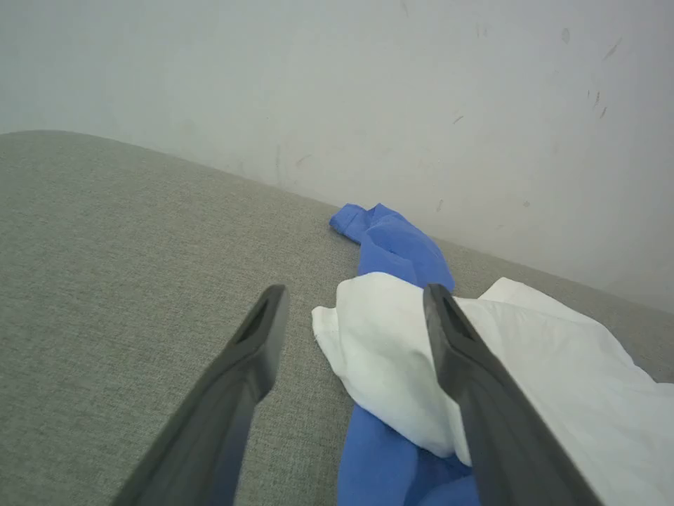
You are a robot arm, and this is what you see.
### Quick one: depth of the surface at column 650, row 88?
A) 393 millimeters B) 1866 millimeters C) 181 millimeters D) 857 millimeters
A

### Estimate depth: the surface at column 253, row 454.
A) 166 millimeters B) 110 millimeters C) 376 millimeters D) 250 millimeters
A

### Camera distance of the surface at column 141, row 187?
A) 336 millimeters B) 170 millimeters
A

